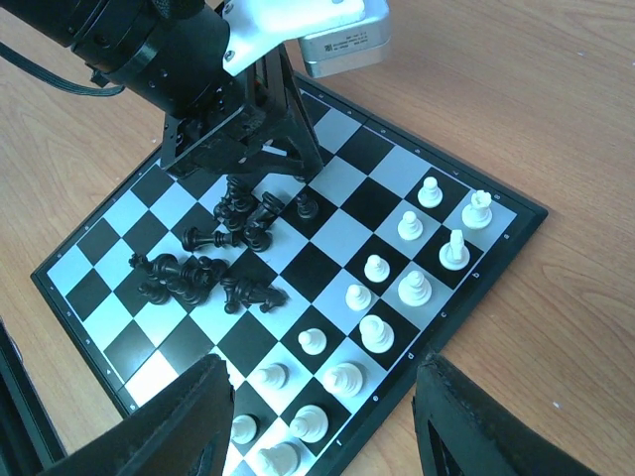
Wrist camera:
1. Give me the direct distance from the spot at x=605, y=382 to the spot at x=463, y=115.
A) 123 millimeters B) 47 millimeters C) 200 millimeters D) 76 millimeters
C
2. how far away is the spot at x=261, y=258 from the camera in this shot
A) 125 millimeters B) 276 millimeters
B
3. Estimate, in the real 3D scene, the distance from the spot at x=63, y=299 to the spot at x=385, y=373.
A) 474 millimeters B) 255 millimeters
B
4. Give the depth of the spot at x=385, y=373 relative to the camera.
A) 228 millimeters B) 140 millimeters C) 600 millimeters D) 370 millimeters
A
